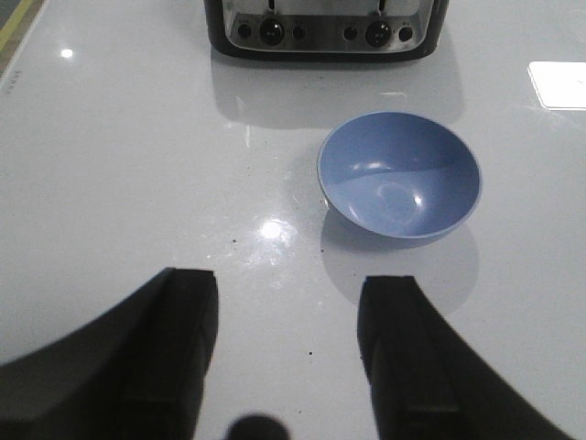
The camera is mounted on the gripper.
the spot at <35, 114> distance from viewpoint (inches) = 19.3
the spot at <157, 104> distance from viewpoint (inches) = 19.6
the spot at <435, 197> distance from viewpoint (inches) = 16.1
